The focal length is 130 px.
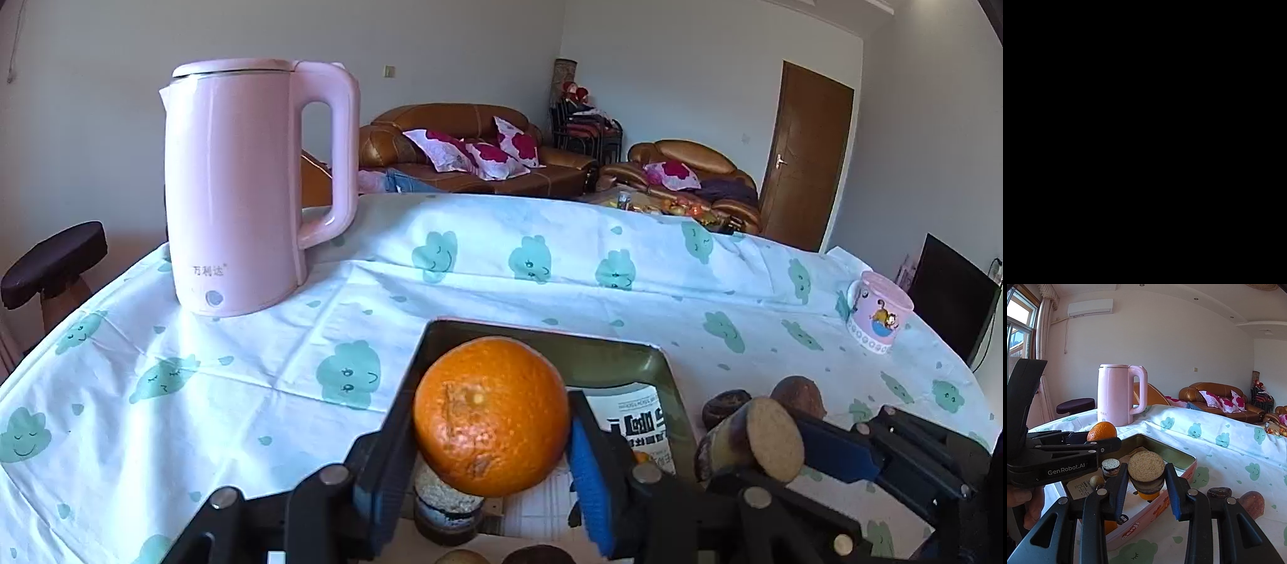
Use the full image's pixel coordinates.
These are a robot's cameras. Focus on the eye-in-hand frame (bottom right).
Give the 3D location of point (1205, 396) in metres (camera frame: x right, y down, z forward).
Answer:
(1.037, -0.496, 2.142)

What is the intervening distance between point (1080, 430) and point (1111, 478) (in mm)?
389

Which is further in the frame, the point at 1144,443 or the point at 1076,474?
the point at 1144,443

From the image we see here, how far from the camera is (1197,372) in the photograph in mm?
2528

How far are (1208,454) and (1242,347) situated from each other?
4.21m

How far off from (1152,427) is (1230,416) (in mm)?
2058

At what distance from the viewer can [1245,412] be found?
221.9 centimetres

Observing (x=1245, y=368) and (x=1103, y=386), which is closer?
(x=1103, y=386)

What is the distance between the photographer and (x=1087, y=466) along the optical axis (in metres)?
0.10

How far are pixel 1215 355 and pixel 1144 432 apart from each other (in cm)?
311.3

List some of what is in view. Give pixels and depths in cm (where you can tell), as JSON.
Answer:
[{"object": "dark fruit", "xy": [1219, 492], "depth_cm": 15.9}, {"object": "smaller orange", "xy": [1148, 495]}, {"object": "reddish-brown fruit", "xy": [1252, 504]}]

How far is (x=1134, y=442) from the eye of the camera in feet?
0.99

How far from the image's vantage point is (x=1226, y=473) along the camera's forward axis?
0.746ft

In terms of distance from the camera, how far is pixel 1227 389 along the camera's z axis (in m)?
2.58

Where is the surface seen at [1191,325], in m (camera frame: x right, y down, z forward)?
(0.947, -2.130, 2.137)

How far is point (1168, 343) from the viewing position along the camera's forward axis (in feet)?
7.13

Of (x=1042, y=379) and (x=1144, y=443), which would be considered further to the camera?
(x=1042, y=379)

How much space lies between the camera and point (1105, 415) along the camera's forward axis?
1.456 feet
